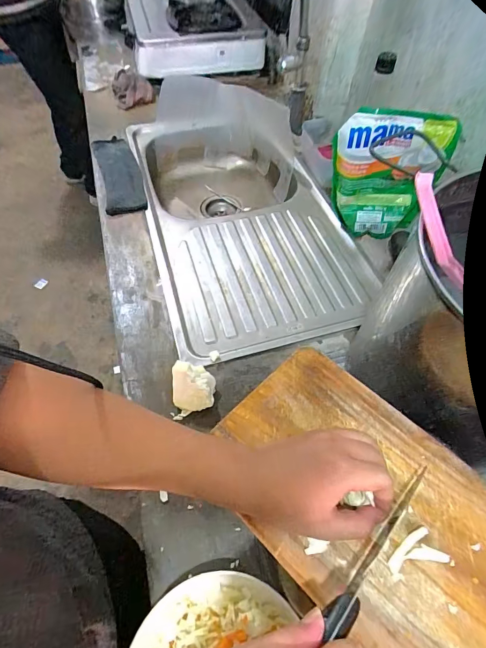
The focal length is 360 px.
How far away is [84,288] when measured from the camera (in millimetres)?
1738

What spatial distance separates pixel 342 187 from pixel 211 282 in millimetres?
311

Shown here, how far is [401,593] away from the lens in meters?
0.287

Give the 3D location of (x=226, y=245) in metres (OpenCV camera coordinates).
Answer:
(-0.033, -0.159, 0.737)

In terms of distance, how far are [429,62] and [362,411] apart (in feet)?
2.052

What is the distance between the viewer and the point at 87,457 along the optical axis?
278mm

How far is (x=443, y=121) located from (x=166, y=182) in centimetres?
72.0

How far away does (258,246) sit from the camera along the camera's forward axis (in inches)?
29.37

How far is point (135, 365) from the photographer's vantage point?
1.899ft

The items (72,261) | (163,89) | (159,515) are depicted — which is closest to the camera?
(159,515)

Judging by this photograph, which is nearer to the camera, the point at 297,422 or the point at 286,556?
the point at 286,556

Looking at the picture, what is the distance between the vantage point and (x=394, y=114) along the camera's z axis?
593 mm

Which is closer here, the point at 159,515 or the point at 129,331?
the point at 159,515

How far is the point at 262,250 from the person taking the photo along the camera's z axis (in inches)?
29.20

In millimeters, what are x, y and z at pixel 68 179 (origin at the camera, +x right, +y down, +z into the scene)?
(-1024, -845, 2122)

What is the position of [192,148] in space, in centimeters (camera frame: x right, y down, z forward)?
(-14.8, -51.2, 105.9)

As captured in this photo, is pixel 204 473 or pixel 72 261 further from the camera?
pixel 72 261

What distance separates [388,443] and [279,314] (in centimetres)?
32.1

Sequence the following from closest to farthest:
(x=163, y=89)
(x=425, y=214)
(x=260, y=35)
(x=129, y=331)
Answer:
(x=425, y=214), (x=129, y=331), (x=163, y=89), (x=260, y=35)

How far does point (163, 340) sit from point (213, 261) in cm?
19.6

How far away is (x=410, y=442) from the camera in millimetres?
355

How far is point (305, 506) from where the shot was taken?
0.905ft

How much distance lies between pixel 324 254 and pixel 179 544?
562 mm
